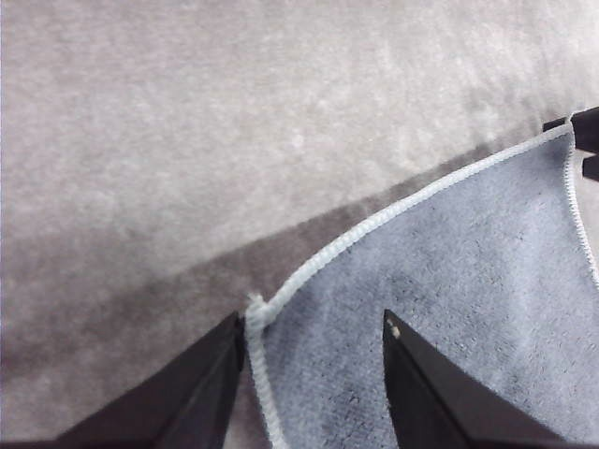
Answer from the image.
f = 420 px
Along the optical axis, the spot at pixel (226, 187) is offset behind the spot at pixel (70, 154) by 25mm.
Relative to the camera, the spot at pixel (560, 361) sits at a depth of 239mm.
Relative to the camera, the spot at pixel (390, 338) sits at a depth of 112mm.
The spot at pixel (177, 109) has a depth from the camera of 144mm.
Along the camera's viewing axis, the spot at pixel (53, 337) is 113mm out.
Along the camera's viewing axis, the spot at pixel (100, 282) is 121mm out.
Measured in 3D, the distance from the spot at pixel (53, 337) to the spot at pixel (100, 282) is 18mm.
